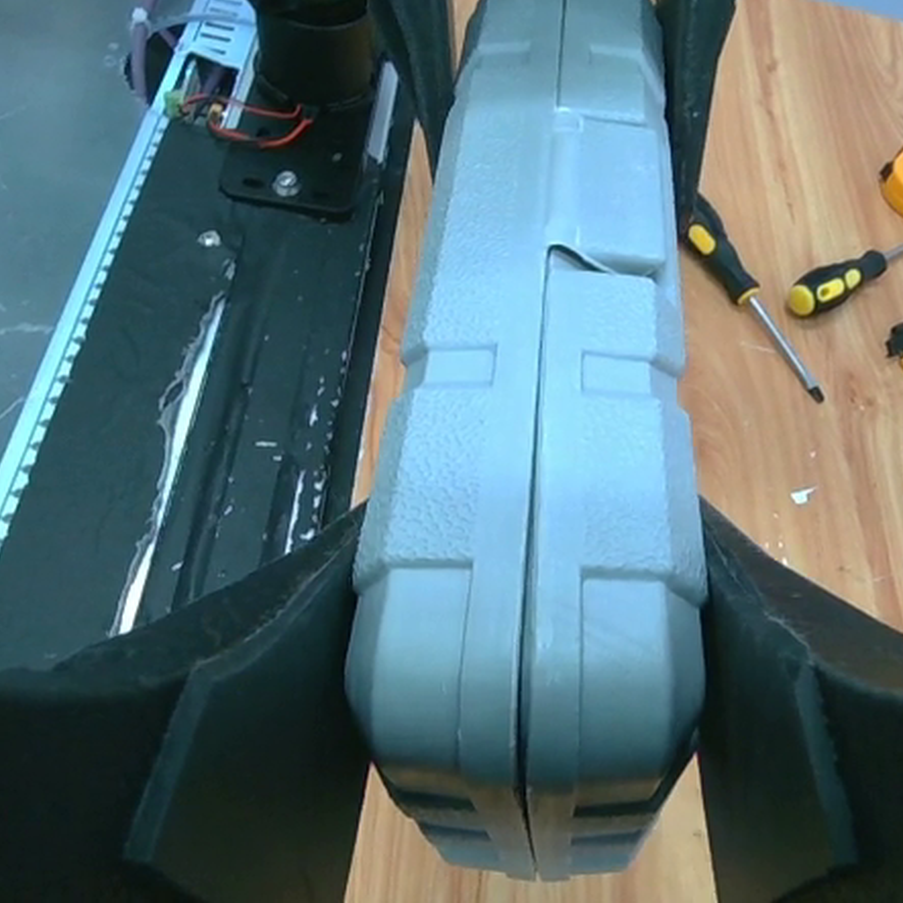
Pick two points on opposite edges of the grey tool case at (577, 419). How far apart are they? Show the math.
Actual size: about 4.3 cm
Endpoints: (389, 416), (687, 422)
Apparent size = sqrt((687 - 389)^2 + (422 - 416)^2) = 298 px
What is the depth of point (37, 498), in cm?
31.9
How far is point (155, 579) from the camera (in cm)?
31.7
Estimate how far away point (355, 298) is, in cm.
41.0
